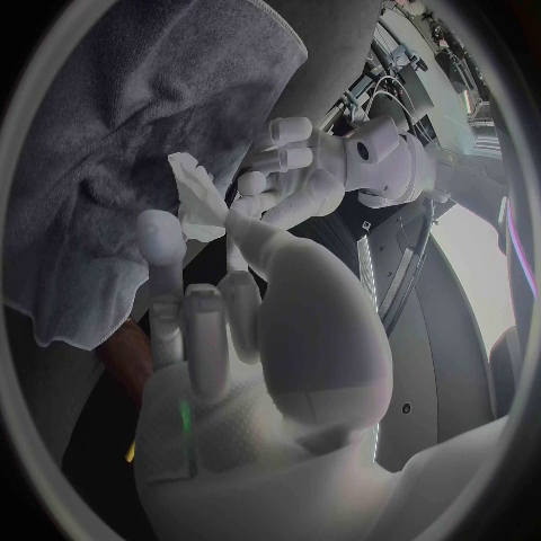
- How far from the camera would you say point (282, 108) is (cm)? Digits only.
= 20.3
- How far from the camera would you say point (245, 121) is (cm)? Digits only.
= 15.2
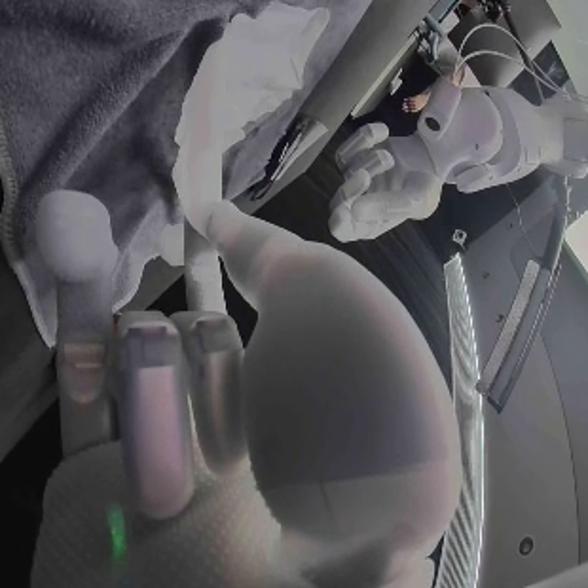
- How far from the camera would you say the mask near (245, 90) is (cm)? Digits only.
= 16.2
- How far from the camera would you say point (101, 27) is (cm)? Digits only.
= 4.6
